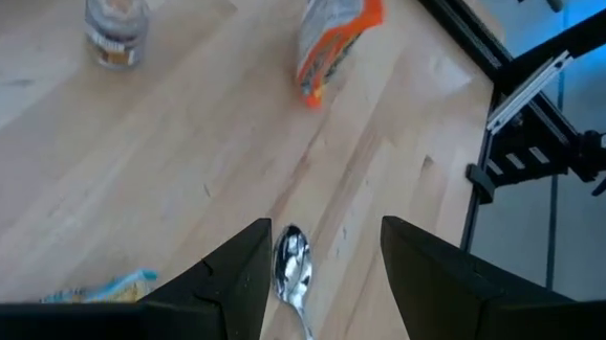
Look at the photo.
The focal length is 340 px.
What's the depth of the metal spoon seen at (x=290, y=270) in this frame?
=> Estimated at 10.7 in.
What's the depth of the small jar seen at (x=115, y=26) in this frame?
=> Estimated at 8.7 in.
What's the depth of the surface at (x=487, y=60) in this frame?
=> Estimated at 22.5 in.
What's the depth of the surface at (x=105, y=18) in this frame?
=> Estimated at 8.5 in.
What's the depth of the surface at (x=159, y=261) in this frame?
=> Estimated at 9.5 in.
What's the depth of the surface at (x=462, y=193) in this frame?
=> Estimated at 17.8 in.
